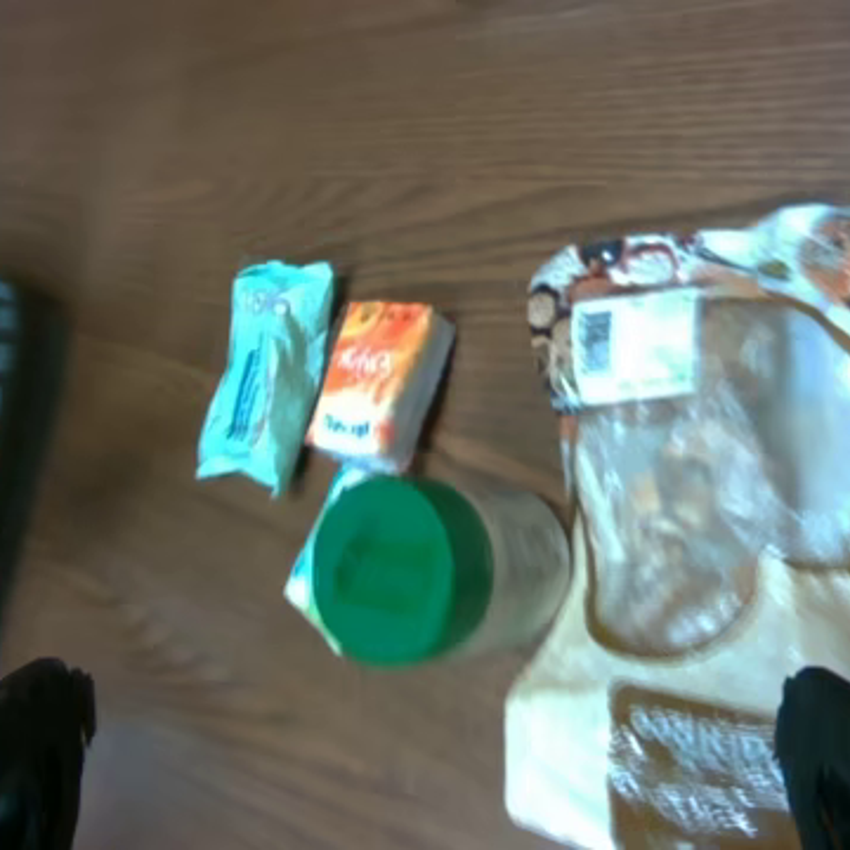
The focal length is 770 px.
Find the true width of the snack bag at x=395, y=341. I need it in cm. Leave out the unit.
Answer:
5.0
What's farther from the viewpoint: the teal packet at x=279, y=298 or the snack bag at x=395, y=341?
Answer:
teal packet
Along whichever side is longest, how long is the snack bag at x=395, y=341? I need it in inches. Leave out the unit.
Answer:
3.0
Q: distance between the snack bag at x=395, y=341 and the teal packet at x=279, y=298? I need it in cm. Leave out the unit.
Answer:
9.6
